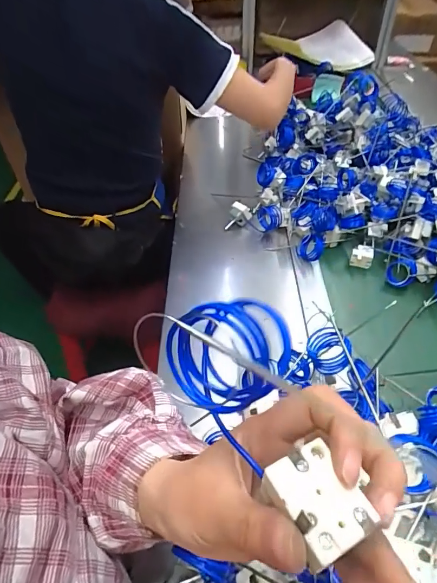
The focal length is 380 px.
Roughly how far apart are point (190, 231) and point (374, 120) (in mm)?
521

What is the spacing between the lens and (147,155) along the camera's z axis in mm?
717

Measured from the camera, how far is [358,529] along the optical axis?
0.439 ft

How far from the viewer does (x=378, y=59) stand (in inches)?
55.66

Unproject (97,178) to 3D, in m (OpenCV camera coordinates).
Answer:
(-0.227, -0.213, 0.718)

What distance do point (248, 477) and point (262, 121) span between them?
0.815 meters

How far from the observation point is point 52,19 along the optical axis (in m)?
0.589

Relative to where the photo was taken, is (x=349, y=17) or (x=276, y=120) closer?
(x=276, y=120)

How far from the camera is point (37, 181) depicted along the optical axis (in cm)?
74.6

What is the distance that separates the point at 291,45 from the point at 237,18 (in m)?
0.814

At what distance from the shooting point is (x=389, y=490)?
0.470ft

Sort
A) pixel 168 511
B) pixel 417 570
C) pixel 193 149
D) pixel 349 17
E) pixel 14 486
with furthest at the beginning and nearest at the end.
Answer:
pixel 349 17, pixel 193 149, pixel 417 570, pixel 14 486, pixel 168 511

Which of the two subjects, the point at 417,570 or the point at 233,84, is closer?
the point at 417,570

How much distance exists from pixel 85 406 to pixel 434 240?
0.606m

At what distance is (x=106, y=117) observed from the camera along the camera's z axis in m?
0.652

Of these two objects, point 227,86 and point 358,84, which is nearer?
point 227,86

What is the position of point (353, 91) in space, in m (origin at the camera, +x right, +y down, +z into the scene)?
(0.339, -0.502, 0.943)

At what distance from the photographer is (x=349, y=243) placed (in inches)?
27.30

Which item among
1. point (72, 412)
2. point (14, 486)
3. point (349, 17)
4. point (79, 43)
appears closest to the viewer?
point (14, 486)

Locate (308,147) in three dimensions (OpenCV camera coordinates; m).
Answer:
(0.209, -0.334, 0.877)

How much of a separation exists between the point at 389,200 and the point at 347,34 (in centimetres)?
101.5

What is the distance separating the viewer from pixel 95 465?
0.259 metres

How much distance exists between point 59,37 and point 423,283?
709mm
